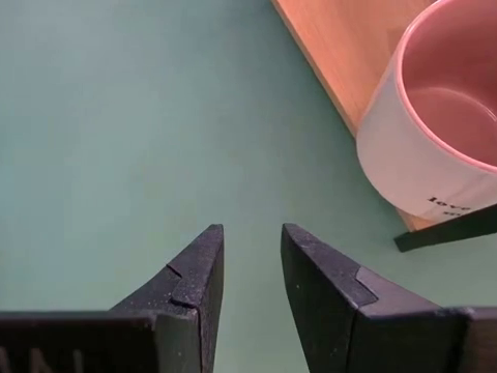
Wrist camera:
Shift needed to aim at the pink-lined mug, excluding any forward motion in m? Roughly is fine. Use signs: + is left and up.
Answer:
-0.14, +0.01
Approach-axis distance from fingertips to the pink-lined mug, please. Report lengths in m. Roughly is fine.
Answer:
0.12
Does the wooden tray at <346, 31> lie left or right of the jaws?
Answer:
right
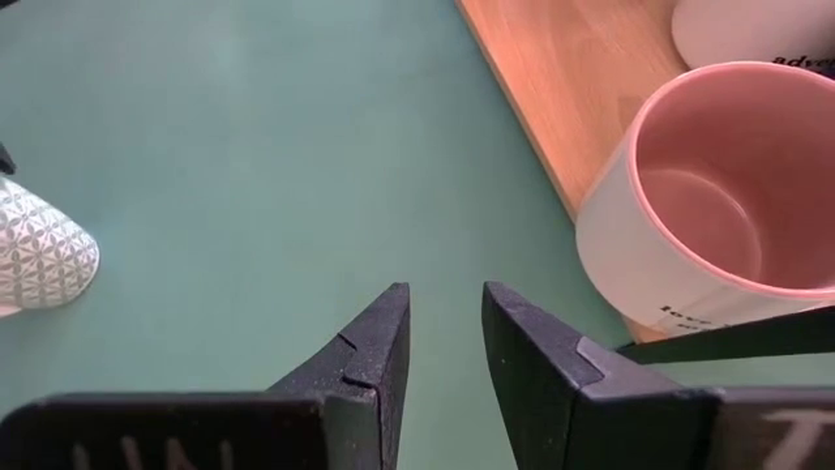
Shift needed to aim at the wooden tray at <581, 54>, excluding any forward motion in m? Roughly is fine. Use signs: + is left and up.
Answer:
-0.11, +0.07
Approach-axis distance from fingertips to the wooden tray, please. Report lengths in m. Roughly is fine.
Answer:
0.23
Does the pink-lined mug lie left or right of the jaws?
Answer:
right
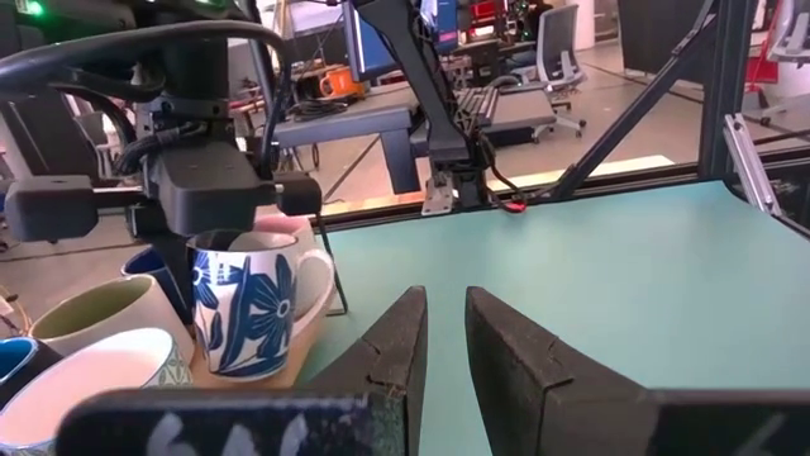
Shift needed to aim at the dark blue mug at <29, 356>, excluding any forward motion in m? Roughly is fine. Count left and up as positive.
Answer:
+0.25, -0.11
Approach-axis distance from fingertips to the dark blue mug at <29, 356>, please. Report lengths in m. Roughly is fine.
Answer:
0.12
